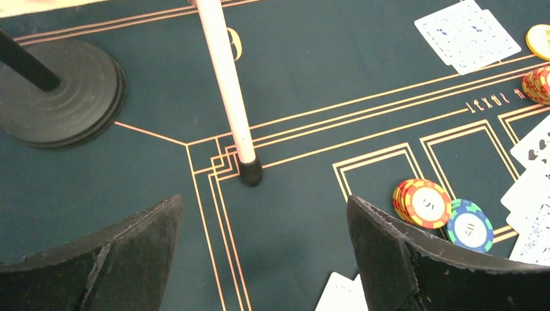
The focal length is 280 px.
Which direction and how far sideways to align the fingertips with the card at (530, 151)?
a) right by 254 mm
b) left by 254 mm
a
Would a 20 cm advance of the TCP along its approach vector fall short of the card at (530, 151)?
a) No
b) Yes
a
